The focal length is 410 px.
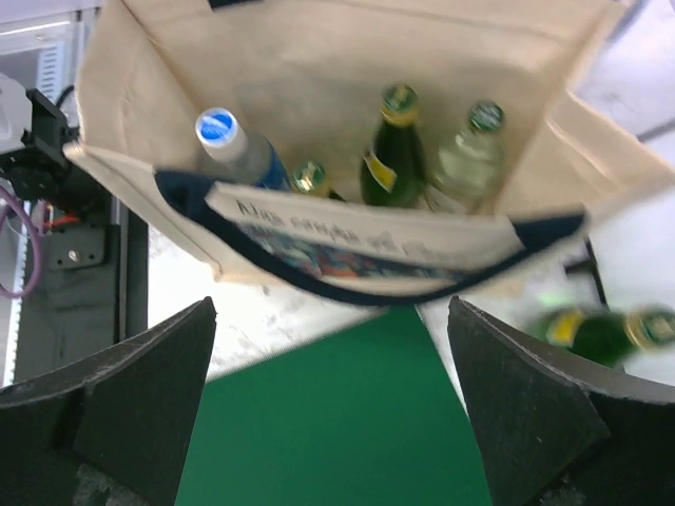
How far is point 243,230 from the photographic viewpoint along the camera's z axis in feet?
0.900

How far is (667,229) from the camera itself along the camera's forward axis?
1.225ft

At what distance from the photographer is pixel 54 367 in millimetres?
457

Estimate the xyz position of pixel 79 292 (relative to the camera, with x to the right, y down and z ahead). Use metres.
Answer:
(-0.302, 0.046, 0.482)

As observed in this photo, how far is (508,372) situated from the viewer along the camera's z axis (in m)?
0.099

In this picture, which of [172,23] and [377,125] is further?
[377,125]

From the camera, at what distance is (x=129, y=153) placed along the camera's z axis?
0.872ft

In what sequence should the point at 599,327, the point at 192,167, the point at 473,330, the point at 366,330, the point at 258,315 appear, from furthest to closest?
the point at 258,315 > the point at 366,330 > the point at 192,167 > the point at 599,327 > the point at 473,330

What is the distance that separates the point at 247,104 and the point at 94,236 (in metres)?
0.261

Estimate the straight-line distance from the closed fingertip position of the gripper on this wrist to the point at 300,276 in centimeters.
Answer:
16.7

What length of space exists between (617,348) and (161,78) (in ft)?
1.274

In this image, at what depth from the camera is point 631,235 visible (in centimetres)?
39.6

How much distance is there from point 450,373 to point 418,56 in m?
0.300

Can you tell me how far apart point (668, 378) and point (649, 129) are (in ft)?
0.982

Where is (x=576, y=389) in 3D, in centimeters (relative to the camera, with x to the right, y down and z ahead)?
(4.3, 2.4, 7.2)

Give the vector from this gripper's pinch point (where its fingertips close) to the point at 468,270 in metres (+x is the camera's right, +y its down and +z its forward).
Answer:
(0.093, -0.009, 0.133)

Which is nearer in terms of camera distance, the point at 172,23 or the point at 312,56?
the point at 172,23

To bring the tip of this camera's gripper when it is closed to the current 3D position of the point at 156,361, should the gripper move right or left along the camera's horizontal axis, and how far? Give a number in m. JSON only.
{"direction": "left", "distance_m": 0.043}

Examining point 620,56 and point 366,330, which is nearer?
point 366,330

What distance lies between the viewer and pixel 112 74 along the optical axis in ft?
0.909

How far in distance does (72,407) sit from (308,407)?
34.0cm

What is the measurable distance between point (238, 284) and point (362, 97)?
243 millimetres

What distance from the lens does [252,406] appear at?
378 millimetres

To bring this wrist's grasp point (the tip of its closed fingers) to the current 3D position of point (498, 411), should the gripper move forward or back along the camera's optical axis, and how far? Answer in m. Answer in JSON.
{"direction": "back", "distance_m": 0.043}

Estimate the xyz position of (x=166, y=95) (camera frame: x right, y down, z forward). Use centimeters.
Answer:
(-13.2, -12.4, 31.9)

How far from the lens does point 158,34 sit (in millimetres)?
306

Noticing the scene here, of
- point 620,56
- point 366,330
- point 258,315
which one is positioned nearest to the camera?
point 366,330
